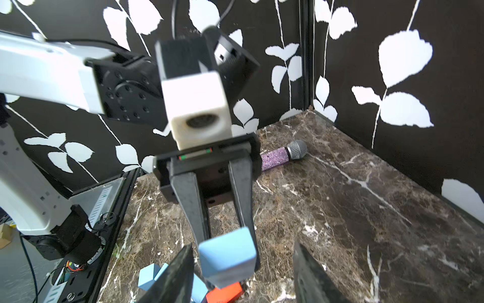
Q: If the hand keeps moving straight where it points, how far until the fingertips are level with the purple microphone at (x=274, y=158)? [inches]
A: 13.7 inches
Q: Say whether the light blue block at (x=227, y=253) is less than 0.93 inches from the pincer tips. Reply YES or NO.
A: YES
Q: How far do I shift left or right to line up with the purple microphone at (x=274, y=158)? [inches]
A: 3.6 inches right
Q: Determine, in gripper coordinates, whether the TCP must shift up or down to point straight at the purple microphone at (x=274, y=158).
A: down
